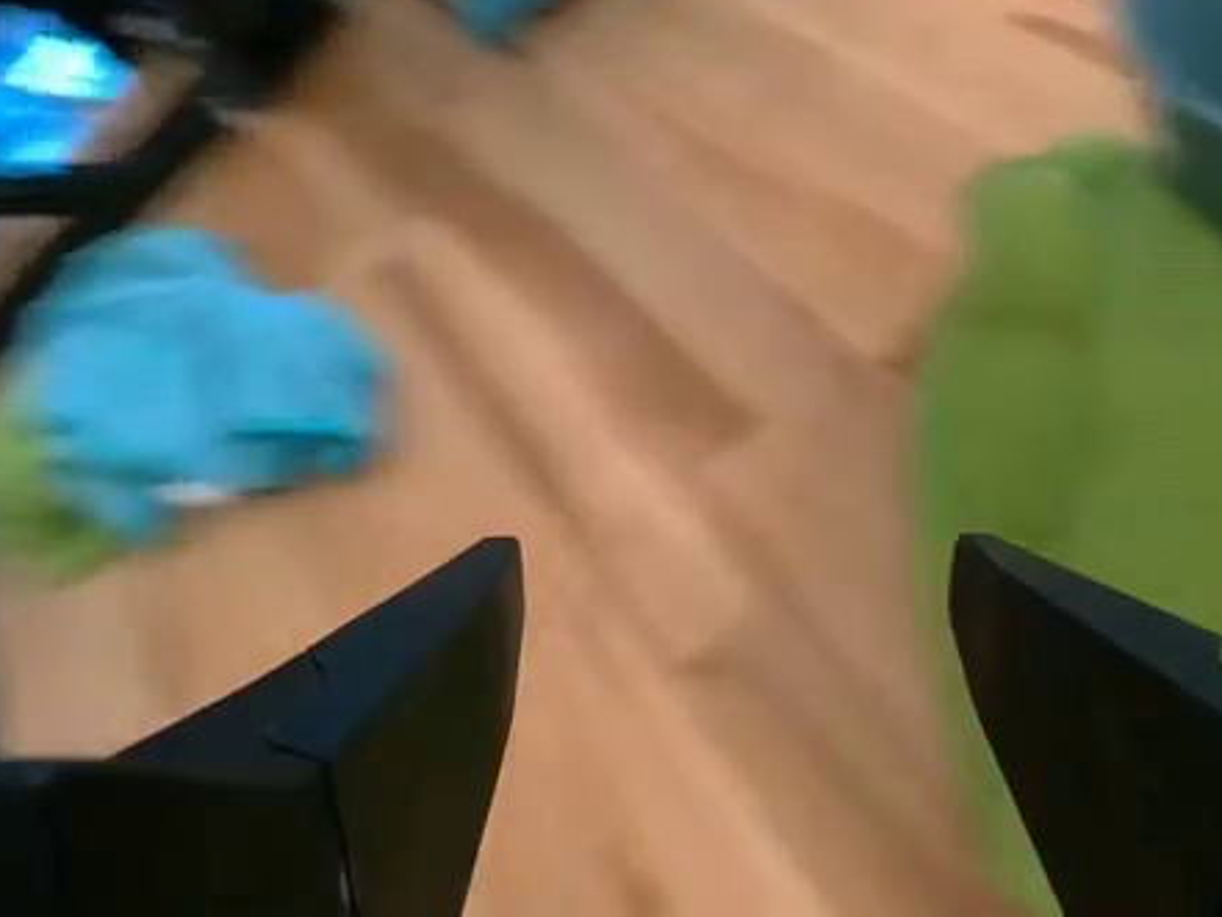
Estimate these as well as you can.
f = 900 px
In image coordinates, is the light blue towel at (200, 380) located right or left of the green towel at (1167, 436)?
left
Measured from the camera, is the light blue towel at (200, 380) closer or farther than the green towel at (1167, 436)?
farther
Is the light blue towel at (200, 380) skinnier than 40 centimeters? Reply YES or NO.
YES
